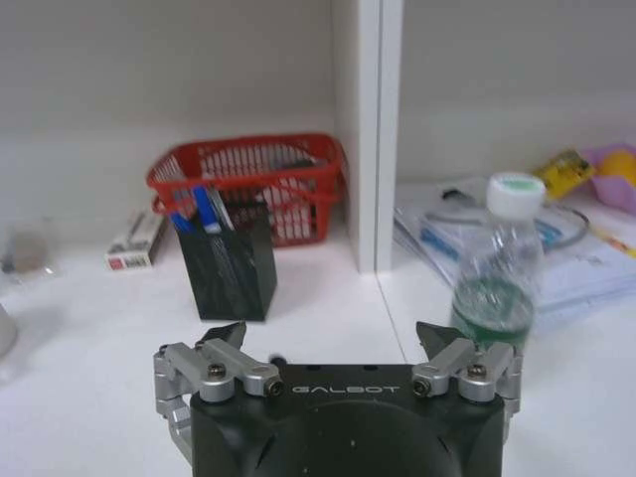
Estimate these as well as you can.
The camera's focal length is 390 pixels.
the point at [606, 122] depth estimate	63.9 cm
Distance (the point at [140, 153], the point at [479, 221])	50.8 cm
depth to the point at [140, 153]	61.3 cm
